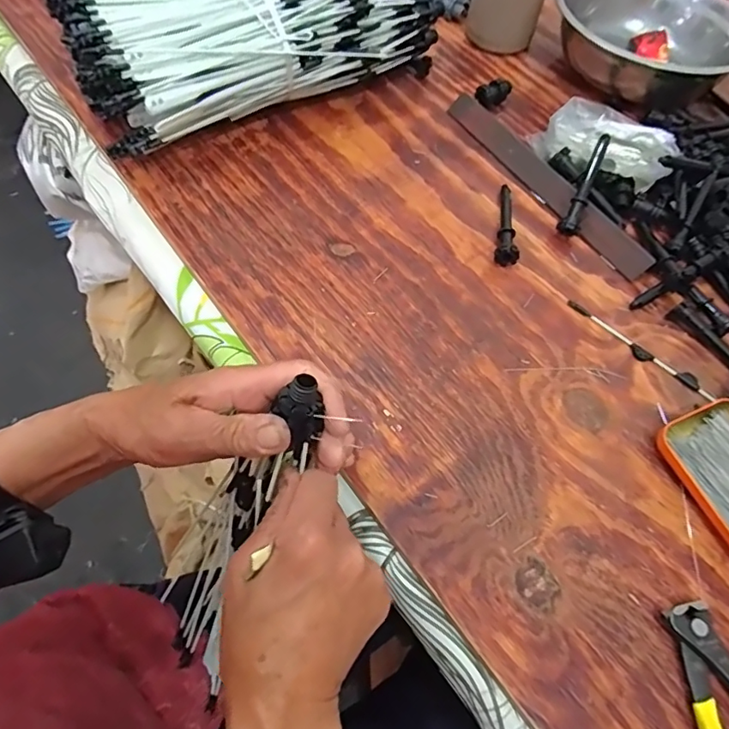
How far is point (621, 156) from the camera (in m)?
0.482
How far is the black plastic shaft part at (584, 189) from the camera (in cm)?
46.8
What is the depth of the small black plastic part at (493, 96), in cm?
55.1
